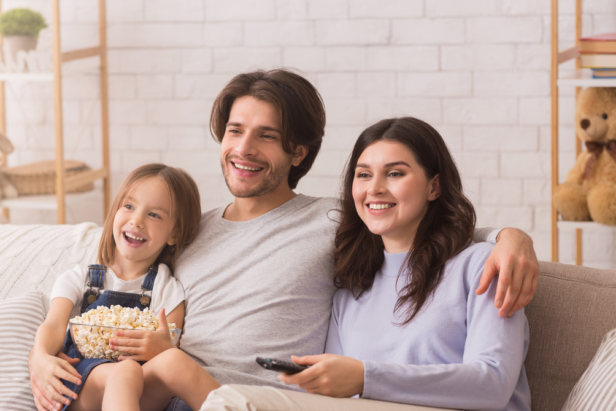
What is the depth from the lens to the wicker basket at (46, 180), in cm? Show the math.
Edges: (5, 175), (90, 169)
Actual span across the line of sight: about 21.5 cm
Span in the image = sqrt((90 - 5)^2 + (175 - 169)^2) = 85 px
Focal length: about 2130 px
Distance = focal length * actual span / span in the image = 2130 * 21.5 / 85 = 538.8 cm
